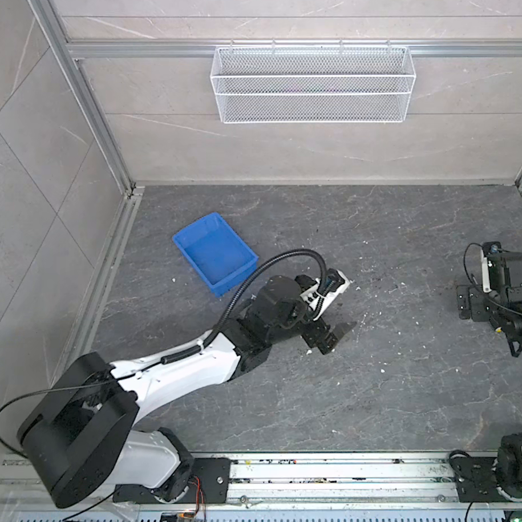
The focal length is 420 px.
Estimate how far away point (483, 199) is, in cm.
120.2
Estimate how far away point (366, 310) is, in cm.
97.5
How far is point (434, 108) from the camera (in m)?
1.068
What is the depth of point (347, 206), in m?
1.187
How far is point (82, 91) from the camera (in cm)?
99.6
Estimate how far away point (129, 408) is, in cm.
43.0
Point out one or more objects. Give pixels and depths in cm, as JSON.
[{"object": "blue plastic bin", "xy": [225, 261], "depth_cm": 107.6}]
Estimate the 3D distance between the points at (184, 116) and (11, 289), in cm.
55.3
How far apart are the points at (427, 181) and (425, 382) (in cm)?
62.5
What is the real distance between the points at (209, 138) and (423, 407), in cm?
84.5
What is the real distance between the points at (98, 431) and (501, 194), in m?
1.168
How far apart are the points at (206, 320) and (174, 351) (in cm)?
43.0
